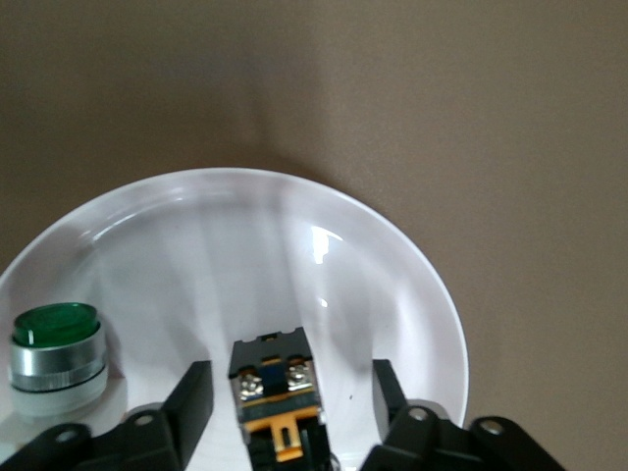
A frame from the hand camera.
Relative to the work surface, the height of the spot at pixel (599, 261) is 0 cm.
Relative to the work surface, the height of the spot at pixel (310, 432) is 4 cm.
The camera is 15 cm above the work surface.
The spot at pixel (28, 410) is 3 cm above the work surface.
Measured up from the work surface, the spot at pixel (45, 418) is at 3 cm.
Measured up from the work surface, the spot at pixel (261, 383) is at 3 cm.
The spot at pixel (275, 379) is 3 cm above the work surface.
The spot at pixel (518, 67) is 0 cm above the work surface.
